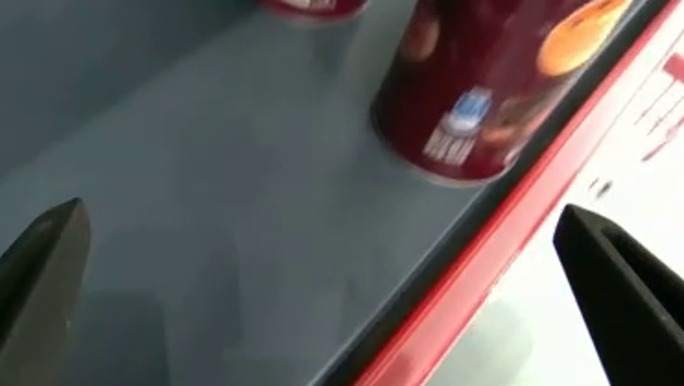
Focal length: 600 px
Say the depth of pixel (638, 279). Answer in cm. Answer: 10.6 cm.
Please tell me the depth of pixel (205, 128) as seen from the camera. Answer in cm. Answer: 24.6 cm.
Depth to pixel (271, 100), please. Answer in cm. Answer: 26.1 cm.
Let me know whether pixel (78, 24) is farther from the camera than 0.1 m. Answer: Yes.
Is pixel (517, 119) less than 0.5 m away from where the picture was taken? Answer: Yes.
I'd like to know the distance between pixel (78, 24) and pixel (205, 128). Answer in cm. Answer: 8.0 cm.
